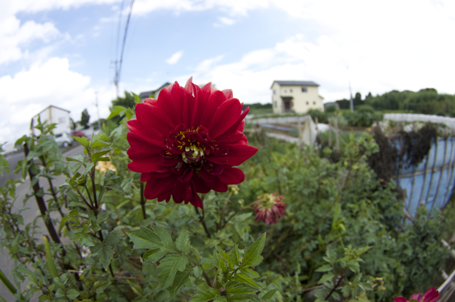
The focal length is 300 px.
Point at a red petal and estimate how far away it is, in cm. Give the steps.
Position in the image: (234, 155)
Edges: (207, 160), (257, 149)
Size in pixels = √((257 − 207)² + (160 − 149)²) = 51 px
Actual size ≈ 5.2 cm
Depth = focal length × actual size / size in pixels = 300 × 5.2 / 51 = 30.6 cm
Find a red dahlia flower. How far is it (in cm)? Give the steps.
Position in the image: (188, 143)
Edges: (140, 175), (248, 108)
Size in pixels = √((248 − 140)² + (175 − 108)²) = 127 px
Actual size ≈ 12.9 cm
Depth = focal length × actual size / size in pixels = 300 × 12.9 / 127 = 30.5 cm
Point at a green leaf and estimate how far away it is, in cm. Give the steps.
Position in the image: (170, 268)
Edges: (161, 287), (180, 255)
Size in pixels = √((180 − 161)² + (287 − 255)²) = 37 px
Actual size ≈ 3.5 cm
Depth = focal length × actual size / size in pixels = 300 × 3.5 / 37 = 28.4 cm
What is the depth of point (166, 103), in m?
0.300
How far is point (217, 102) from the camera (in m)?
0.304
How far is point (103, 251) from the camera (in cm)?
31.6
